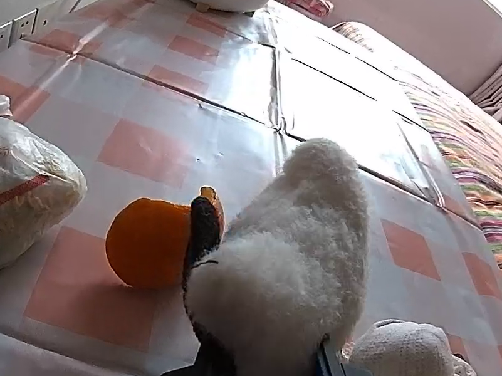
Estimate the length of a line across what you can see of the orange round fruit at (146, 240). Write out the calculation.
Actual size ≈ 4.2 cm
Edges: (138, 289), (153, 199)
Size in pixels = sqrt((153 - 138)^2 + (289 - 199)^2) = 91 px
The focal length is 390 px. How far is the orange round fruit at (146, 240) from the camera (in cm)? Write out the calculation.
Depth = focal length * actual size / size in pixels = 390 * 4.2 / 91 = 18.0 cm
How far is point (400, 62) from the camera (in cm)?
107.2
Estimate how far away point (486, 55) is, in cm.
238.5
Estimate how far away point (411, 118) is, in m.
0.628
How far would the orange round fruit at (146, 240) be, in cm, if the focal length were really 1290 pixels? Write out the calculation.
Depth = focal length * actual size / size in pixels = 1290 * 4.2 / 91 = 59.5 cm
